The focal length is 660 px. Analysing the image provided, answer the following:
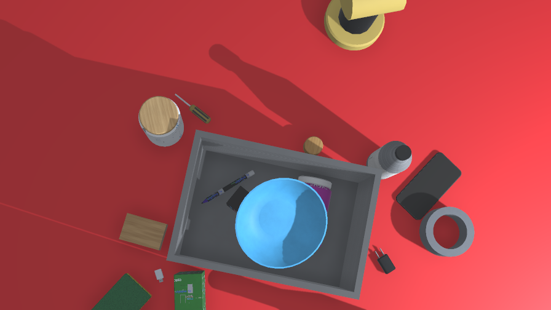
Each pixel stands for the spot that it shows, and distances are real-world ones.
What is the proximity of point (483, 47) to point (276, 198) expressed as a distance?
0.64m

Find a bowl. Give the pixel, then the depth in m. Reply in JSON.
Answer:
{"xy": [281, 222], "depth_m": 1.338}

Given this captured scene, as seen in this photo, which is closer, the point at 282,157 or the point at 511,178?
the point at 282,157

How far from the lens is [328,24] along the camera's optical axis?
4.940 ft

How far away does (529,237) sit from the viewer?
1.51 meters

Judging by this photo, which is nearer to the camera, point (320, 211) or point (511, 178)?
point (320, 211)

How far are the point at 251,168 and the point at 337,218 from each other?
22.2cm

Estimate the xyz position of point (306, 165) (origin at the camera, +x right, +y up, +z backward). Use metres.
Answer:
(0.065, -0.023, -1.397)

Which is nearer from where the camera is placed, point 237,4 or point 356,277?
point 356,277

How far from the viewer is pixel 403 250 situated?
1.48 metres

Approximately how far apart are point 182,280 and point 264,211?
0.21 metres

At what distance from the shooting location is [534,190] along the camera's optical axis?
1.52 metres

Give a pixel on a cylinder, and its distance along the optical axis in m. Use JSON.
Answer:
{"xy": [313, 146], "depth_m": 1.465}

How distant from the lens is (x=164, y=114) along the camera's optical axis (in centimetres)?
133.0

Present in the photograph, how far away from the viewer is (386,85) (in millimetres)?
1531

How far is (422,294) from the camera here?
146.9cm

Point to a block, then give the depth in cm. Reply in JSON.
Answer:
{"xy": [143, 231], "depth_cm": 140.3}

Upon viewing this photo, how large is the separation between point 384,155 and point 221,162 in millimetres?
362

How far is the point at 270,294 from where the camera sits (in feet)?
4.73

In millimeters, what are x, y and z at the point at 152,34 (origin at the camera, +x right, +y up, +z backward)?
(-278, 274, -1504)
